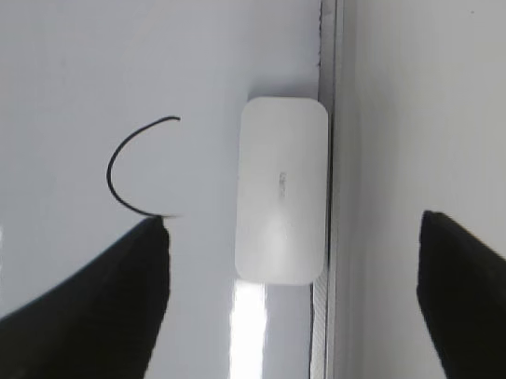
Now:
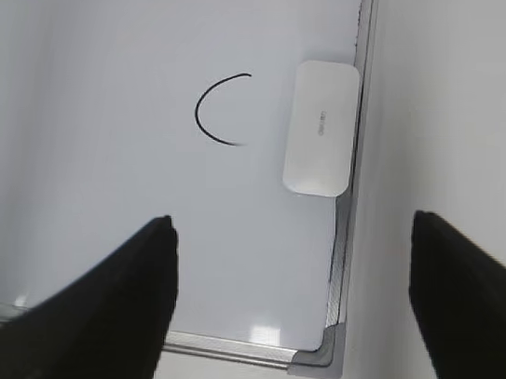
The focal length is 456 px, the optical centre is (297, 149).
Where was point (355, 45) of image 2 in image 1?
[318, 64]
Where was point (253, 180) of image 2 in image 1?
[196, 265]
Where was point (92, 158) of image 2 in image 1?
out of view
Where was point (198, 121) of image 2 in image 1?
[112, 188]
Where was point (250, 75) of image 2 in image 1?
[178, 119]
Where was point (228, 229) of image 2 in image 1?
[170, 335]
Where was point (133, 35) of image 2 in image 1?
[7, 73]
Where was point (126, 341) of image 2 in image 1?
on the gripper
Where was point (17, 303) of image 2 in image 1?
out of view
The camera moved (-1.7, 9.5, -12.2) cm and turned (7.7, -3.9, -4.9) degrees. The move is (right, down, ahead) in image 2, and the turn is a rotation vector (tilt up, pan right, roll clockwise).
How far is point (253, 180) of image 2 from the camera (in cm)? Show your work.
Match in image 1: (196, 265)
Lens distortion: small
Corrected for the turn = (196, 265) rotated by (-7.7, 3.9, 4.9) degrees = (212, 323)
Parallax in y = 323 - 180 = 143 px
Pixels from centre = 323 - 149 = 174 px
Depth = (focal length · move down - pixels from centre · move ahead) / parallax = (456 · 9.5 - 174 · (-12.2)) / 143 = (4332 - (-2122.8)) / 143 = 6454.8 / 143 = 45.1 cm
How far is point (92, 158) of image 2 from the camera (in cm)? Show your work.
Match in image 1: out of view, so can't triangulate
Depth by eye ≈ 46.3 cm
